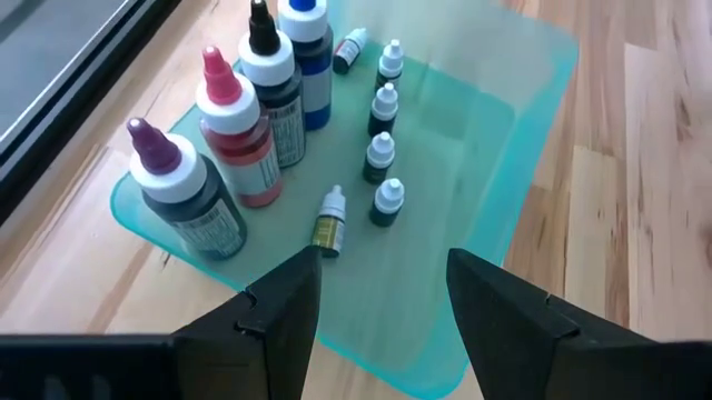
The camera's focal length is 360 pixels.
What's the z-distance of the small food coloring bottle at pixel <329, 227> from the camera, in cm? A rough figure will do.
approximately 23 centimetres

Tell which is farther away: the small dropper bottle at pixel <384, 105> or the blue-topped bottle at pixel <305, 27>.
the small dropper bottle

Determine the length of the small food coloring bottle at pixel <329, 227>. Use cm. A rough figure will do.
approximately 5 centimetres

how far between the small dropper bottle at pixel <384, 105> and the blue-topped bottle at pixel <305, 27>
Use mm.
approximately 74 millimetres

